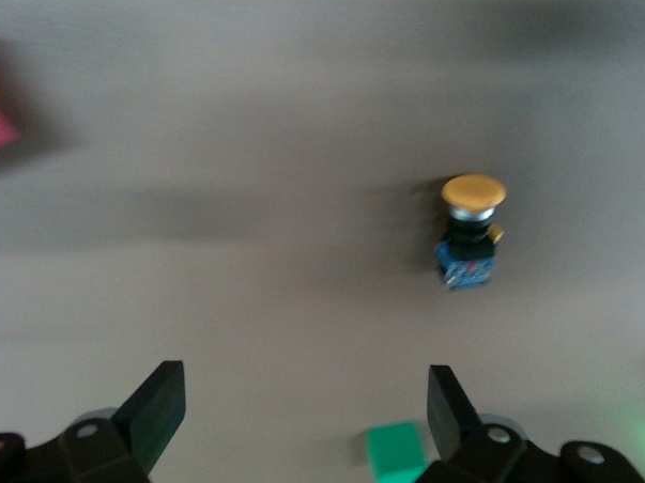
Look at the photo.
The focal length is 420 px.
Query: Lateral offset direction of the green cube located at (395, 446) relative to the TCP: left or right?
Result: right
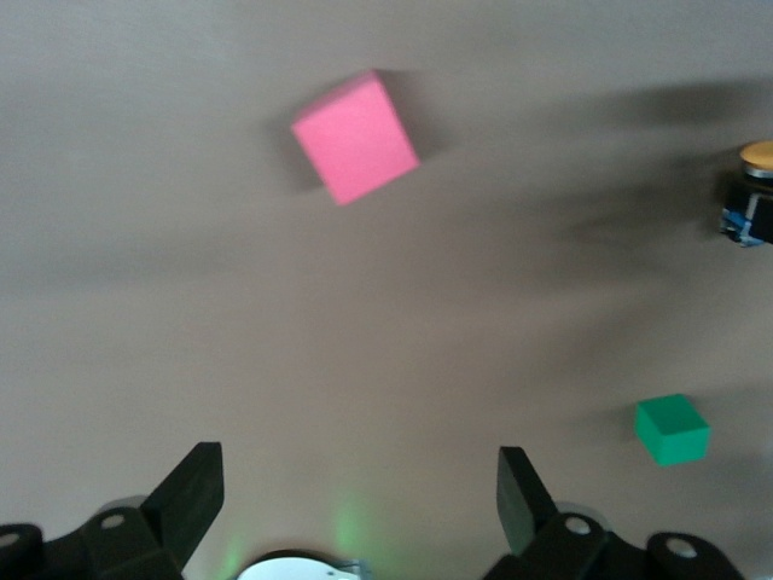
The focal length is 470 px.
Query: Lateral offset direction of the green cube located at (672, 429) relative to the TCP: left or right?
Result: right
